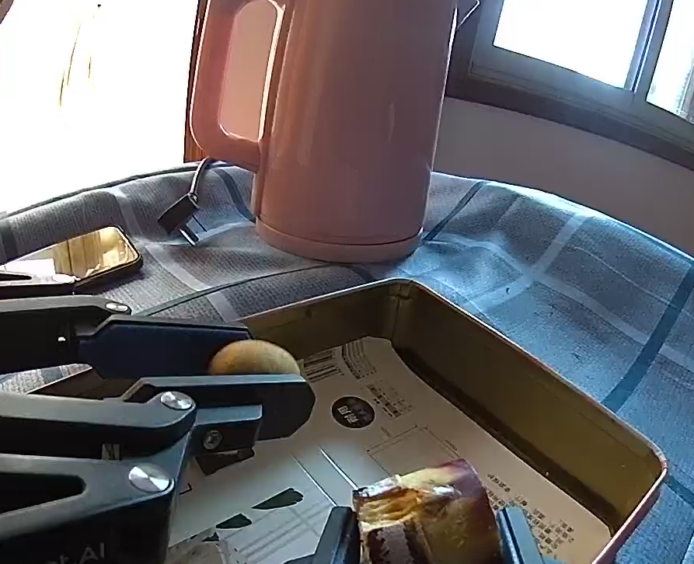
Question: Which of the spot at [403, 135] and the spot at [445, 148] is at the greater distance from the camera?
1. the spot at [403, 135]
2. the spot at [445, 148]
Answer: 2

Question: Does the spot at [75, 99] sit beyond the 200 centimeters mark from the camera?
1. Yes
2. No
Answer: 2

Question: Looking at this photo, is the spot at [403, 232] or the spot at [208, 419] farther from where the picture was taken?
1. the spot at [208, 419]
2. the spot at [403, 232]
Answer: 2

